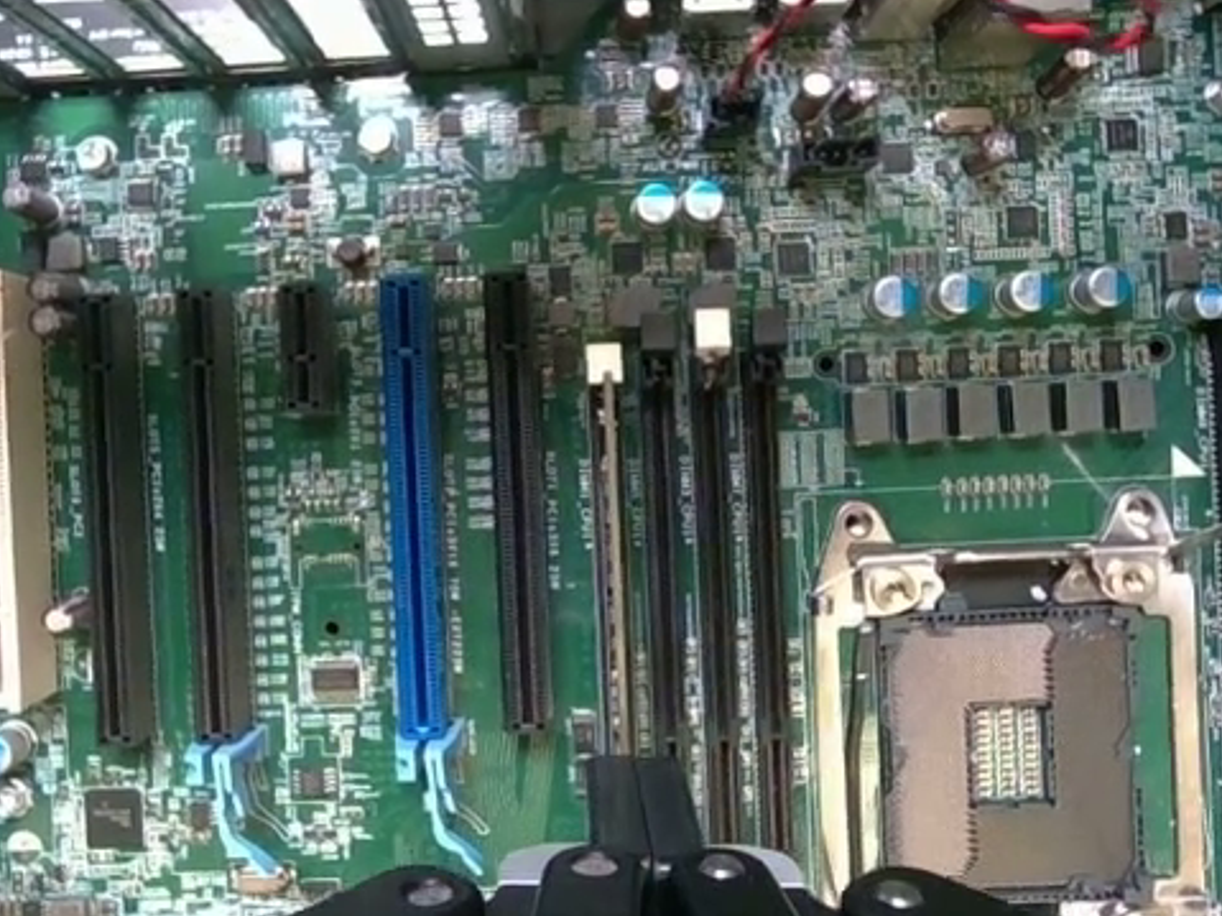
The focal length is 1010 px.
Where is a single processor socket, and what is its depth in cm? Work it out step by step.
Location: (1006, 746)
Endpoints: (885, 761), (1132, 751)
Apparent size = √((1132 − 885)² + (761 − 751)²) = 247 px
Real size ≈ 4.9 cm
Distance from the camera = focal length × real size ÷ apparent size = 1010 × 4.9 ÷ 247 = 20.0 cm
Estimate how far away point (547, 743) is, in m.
0.204
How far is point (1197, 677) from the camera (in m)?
0.200
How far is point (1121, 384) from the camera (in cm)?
19.4
